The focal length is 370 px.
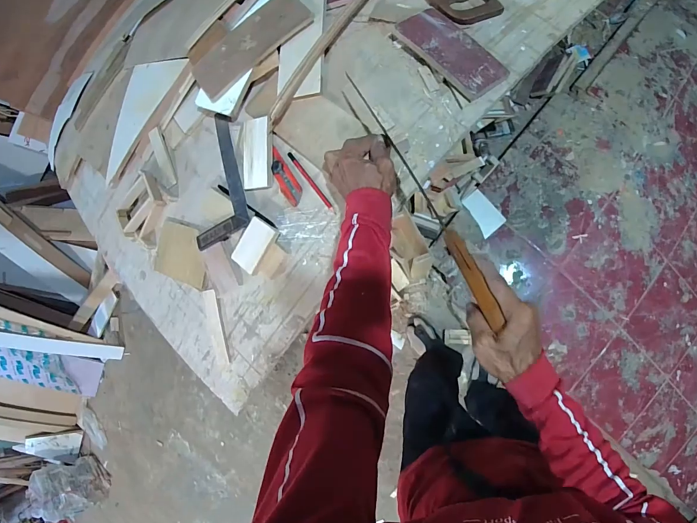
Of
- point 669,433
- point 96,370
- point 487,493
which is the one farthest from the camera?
point 96,370

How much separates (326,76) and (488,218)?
71.5 cm

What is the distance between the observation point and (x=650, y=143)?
36.74 inches

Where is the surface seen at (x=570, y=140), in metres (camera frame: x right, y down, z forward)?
(0.725, -0.438, 1.021)

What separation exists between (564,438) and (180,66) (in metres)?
0.889

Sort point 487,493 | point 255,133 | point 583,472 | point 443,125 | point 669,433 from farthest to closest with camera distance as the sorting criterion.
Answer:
point 669,433
point 255,133
point 443,125
point 487,493
point 583,472

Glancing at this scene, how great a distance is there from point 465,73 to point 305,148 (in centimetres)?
28.3

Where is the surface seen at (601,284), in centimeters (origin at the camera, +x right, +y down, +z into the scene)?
(81.3, 5.4, 97.6)

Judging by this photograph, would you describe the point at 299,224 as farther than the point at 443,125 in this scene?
Yes

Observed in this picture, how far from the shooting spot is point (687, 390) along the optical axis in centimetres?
86.0

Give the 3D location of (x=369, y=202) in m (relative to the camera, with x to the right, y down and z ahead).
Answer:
(0.024, -0.071, 0.440)

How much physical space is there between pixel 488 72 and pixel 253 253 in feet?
1.575

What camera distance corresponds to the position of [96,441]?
181.2cm

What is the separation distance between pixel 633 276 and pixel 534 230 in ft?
1.303

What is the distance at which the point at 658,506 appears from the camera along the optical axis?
20.9 centimetres

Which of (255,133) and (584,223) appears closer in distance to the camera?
(255,133)

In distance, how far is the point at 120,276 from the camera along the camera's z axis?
0.742 m

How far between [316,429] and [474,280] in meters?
0.226

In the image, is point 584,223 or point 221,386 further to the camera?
point 584,223

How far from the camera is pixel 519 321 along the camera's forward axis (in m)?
0.328

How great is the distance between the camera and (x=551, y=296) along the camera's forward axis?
103.1 centimetres

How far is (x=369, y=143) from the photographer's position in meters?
0.490

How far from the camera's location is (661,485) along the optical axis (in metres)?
0.859
